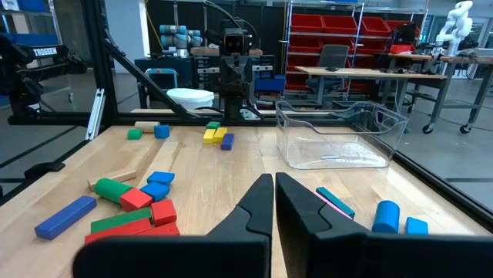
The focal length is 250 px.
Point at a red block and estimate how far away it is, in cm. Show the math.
Position in the image: (163, 211)
Opposite edges: (153, 215), (174, 209)
Apparent size = sqrt((174 - 153)**2 + (215 - 209)**2) = 22 px
Real size ~ 2.9 cm
Distance = focal length * real size / apparent size = 250 * 2.9 / 22 = 33.0 cm
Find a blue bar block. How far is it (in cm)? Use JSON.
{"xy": [67, 216], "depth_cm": 34.0}
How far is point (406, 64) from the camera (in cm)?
367.8
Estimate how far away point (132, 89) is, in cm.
379.1
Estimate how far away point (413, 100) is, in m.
3.727
